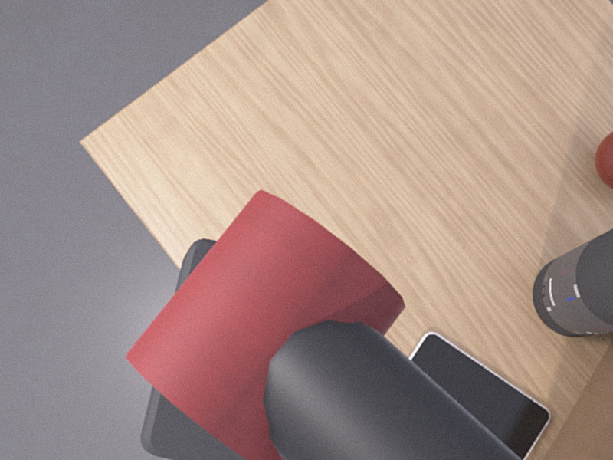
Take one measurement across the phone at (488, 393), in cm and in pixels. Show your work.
Real size ≈ 15.6 cm
Edges: (425, 336), (539, 438)
Size in pixels = sqrt((539 - 425)^2 + (438 - 336)^2) = 153 px
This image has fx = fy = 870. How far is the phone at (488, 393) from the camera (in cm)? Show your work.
Depth = focal length * real size / size in pixels = 870 * 15.6 / 153 = 88.7 cm
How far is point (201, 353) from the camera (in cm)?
30.5
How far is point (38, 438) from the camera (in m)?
1.524
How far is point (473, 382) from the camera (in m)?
0.906
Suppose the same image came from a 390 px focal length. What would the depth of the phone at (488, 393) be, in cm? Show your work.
Depth = focal length * real size / size in pixels = 390 * 15.6 / 153 = 39.8 cm
